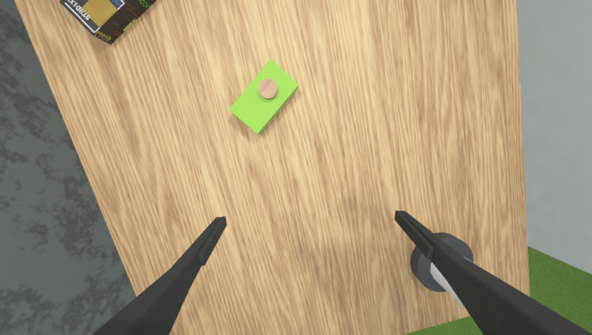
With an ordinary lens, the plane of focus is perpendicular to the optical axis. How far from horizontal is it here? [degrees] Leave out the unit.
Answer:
10
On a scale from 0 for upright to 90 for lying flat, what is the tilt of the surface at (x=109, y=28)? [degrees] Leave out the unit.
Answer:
0
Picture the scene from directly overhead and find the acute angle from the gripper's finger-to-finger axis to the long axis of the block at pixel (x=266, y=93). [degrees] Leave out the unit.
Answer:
47
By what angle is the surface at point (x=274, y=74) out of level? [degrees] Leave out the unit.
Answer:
0
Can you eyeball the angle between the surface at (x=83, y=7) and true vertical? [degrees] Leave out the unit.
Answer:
90
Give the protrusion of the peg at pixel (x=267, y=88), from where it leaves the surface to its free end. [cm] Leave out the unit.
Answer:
0.8
